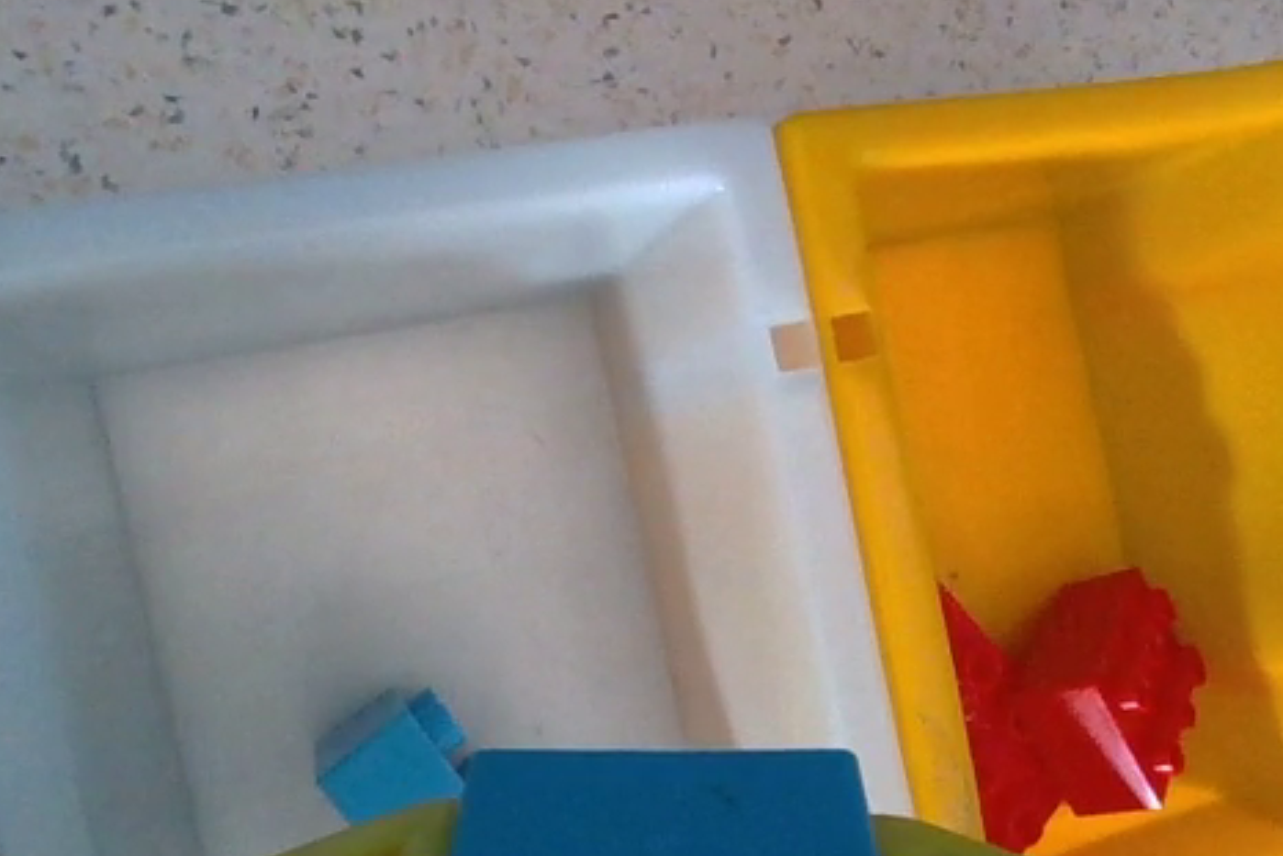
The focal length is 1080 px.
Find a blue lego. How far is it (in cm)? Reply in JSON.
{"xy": [389, 755], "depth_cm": 18.6}
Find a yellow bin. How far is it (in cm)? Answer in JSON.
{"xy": [1110, 315], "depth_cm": 25.4}
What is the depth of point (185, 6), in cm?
20.9
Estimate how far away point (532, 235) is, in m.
0.162
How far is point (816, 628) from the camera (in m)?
0.160
